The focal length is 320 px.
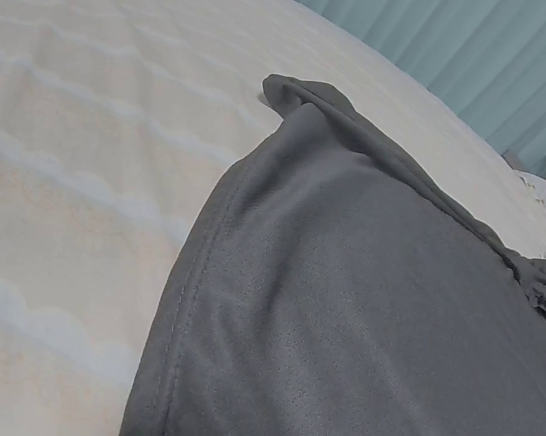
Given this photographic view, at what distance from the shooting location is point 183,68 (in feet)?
0.952

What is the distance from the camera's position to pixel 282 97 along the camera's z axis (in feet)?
1.079

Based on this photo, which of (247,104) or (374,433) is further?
(247,104)

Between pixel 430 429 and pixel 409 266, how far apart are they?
0.404ft

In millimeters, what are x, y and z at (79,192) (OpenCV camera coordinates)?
(-94, -17, 146)

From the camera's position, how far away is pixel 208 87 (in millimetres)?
283

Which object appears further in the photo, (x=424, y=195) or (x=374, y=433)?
(x=424, y=195)

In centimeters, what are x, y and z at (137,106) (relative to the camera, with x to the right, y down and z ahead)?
(-9.0, -8.1, 21.6)

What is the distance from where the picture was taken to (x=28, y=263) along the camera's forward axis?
0.108 metres

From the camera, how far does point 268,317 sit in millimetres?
150

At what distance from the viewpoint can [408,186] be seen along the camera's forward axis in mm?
359

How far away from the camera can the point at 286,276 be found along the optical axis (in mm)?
175

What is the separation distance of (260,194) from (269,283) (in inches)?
2.55

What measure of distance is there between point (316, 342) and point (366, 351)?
0.117 ft

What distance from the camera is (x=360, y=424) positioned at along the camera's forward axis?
13.6cm

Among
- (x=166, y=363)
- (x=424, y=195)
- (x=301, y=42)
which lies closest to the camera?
(x=166, y=363)

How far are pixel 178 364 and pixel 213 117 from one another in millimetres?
194

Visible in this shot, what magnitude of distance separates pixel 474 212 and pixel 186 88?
0.440 meters

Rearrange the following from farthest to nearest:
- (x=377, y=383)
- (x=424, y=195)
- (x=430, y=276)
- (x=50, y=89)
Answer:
(x=424, y=195), (x=430, y=276), (x=50, y=89), (x=377, y=383)

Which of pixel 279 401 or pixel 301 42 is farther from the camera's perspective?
pixel 301 42

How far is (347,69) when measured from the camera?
0.632 metres

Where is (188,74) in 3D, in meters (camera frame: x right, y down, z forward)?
(-0.070, -0.131, 0.285)

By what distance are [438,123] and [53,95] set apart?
2.765 ft
